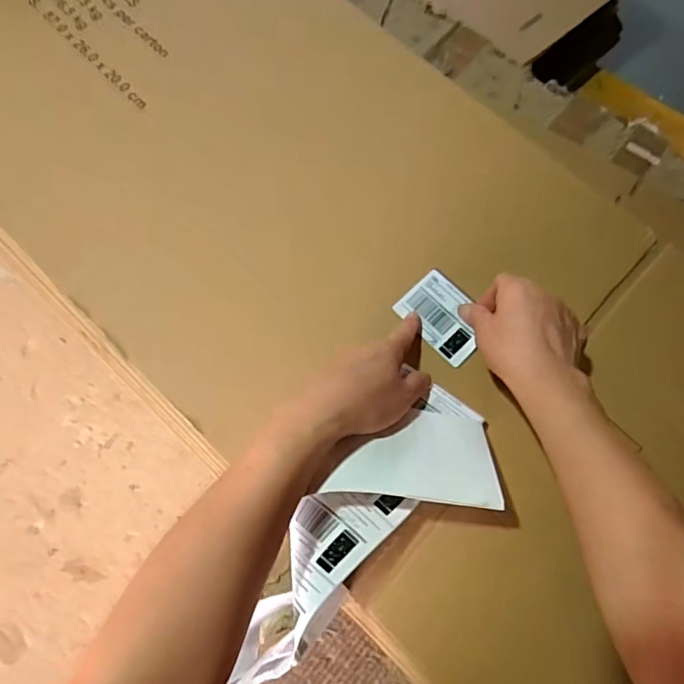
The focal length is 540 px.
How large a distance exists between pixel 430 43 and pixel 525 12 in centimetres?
67.0

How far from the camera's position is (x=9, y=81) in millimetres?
526

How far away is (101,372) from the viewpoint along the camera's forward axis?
63.2 cm

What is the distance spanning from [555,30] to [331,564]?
1.36m

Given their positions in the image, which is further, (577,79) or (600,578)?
(577,79)

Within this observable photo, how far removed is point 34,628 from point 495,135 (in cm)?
70.5

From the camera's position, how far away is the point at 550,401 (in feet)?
1.22

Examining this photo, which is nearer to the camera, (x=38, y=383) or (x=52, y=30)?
(x=52, y=30)

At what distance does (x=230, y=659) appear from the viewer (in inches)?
12.08

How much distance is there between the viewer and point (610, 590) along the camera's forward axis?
1.035 ft

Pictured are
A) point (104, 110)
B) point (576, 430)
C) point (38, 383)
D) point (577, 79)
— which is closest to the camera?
point (576, 430)

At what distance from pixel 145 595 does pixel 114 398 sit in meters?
0.37

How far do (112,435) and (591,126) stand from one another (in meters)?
0.74

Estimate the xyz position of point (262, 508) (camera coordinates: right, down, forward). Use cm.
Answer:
(-4.8, 10.0, 32.4)

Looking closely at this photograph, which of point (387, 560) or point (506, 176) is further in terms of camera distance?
point (506, 176)

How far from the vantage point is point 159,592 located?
0.29 meters

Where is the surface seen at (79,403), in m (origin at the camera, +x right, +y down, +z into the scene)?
(-0.302, 0.071, 0.616)

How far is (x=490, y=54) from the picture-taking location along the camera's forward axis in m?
0.79

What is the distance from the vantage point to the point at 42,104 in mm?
533

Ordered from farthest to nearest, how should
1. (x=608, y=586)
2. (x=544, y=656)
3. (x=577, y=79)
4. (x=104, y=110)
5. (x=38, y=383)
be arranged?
(x=577, y=79)
(x=38, y=383)
(x=104, y=110)
(x=544, y=656)
(x=608, y=586)

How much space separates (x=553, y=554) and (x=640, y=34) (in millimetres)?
1865

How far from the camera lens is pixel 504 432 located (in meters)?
0.46

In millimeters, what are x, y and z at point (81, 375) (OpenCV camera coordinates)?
(-305, 39, 626)
